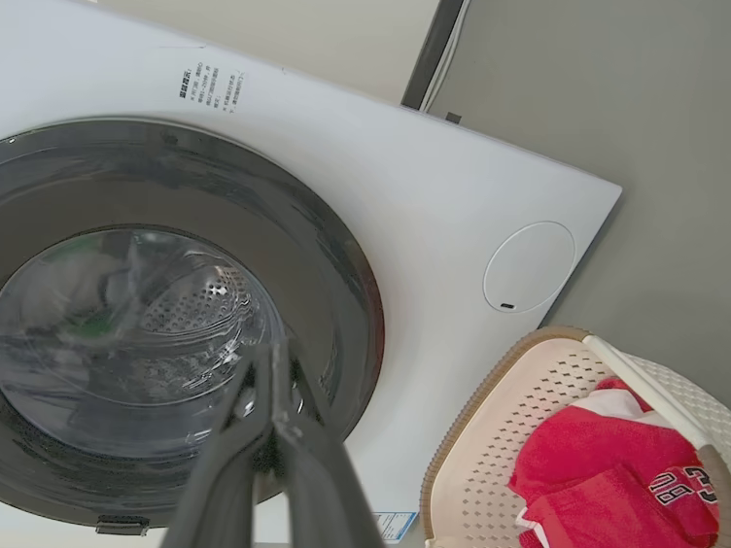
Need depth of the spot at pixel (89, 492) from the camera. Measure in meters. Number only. 0.50
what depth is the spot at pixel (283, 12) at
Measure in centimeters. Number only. 73
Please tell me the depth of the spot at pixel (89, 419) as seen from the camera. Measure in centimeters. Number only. 50
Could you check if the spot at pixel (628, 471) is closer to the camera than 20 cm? No
